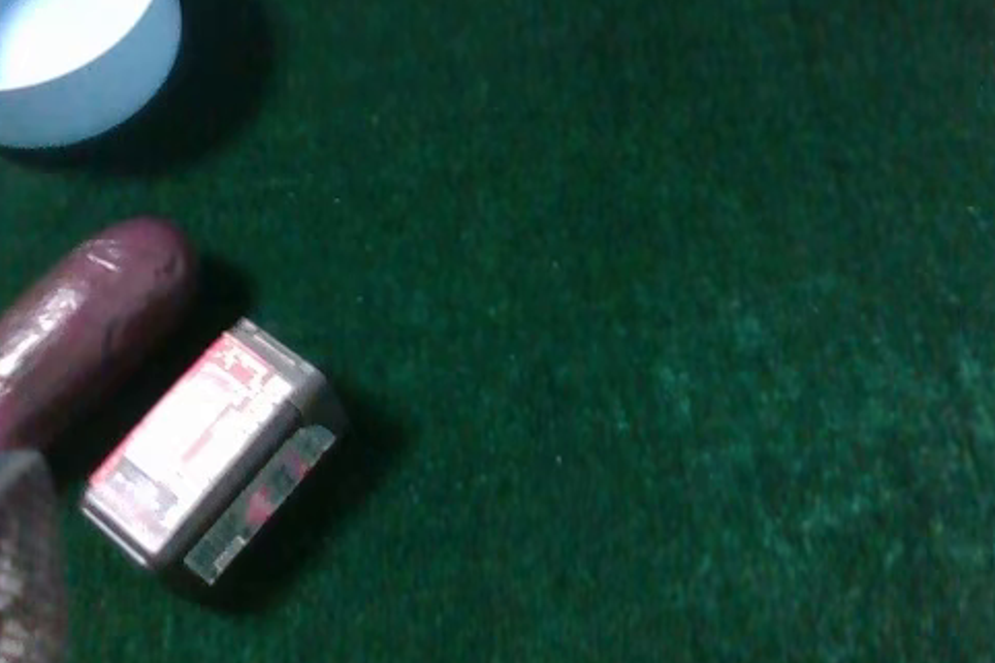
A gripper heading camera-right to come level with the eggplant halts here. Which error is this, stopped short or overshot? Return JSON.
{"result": "overshot"}

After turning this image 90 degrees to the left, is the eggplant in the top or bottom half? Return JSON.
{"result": "bottom"}

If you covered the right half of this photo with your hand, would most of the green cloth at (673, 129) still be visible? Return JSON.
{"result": "no"}

